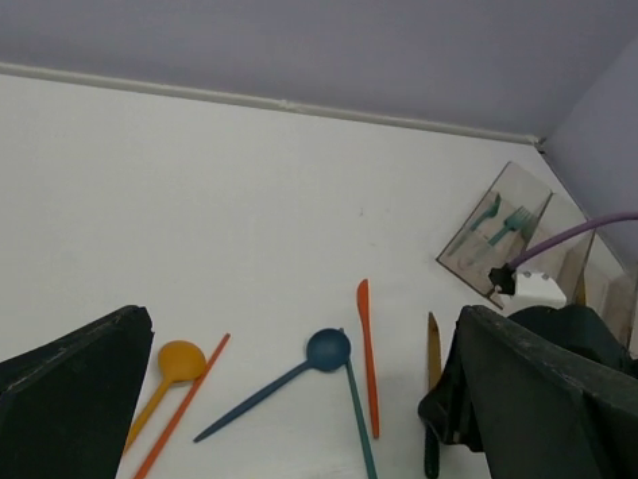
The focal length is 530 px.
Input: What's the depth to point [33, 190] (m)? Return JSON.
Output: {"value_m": 0.519}
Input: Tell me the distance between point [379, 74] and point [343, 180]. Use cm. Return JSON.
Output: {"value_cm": 20.8}
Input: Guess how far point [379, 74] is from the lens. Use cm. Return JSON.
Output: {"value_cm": 81.1}
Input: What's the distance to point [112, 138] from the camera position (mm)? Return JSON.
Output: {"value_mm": 606}
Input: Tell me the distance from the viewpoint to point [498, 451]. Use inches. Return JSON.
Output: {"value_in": 4.6}
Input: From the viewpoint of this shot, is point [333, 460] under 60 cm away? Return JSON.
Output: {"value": true}
